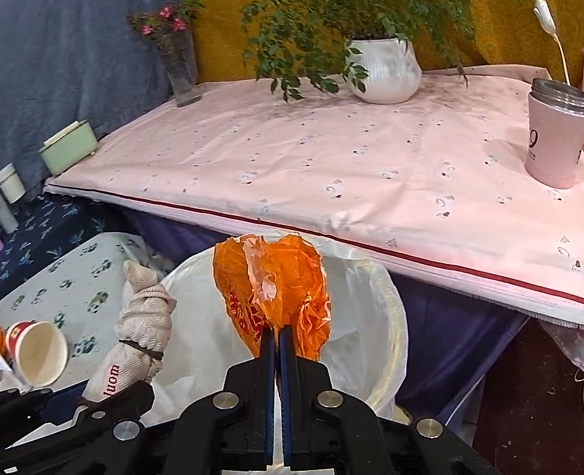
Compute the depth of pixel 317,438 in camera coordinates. The camera is 6.7 centimeters from pixel 317,438.
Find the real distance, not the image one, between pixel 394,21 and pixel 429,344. 57.8 centimeters
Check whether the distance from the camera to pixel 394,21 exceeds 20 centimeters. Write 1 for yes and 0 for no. 1
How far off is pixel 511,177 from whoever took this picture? I'd estimate 32.7 centimeters.
